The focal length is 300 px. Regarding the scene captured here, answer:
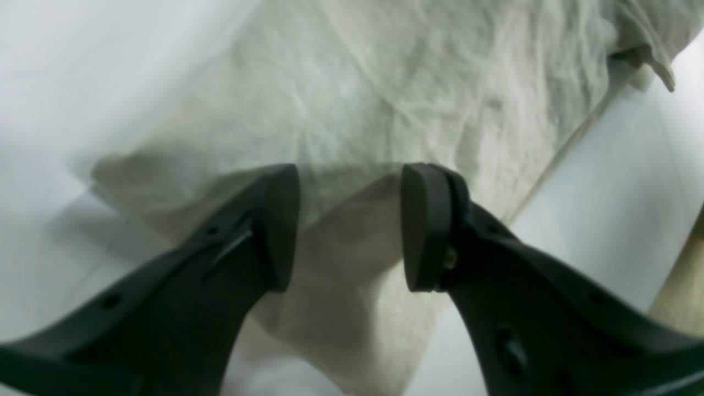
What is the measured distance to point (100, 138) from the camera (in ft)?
0.386

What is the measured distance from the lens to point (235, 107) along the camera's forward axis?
125 mm

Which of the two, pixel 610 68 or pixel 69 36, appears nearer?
pixel 69 36

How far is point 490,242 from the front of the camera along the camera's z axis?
7.6 centimetres

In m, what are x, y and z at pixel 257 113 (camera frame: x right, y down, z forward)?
(-0.043, -0.038, 0.128)

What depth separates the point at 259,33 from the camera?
0.421ft

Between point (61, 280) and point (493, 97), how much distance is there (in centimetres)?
21.1

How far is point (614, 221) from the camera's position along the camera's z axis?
187 millimetres

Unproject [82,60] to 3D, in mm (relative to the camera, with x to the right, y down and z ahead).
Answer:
(-108, -55, 115)

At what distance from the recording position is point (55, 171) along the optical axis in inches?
4.53

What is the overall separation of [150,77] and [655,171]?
0.956ft

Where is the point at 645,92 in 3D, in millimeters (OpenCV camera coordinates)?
(185, -70, 189)

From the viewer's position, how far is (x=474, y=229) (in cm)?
8.1

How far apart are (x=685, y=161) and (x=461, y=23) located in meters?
0.189

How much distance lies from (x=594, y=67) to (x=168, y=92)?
8.87 inches

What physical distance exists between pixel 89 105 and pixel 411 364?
0.184 m

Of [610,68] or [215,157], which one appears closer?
[215,157]

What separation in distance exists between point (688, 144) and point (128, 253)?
33.7 centimetres

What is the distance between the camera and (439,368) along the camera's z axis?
15.9 centimetres

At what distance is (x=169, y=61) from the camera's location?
122mm

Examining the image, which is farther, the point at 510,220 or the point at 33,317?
the point at 510,220
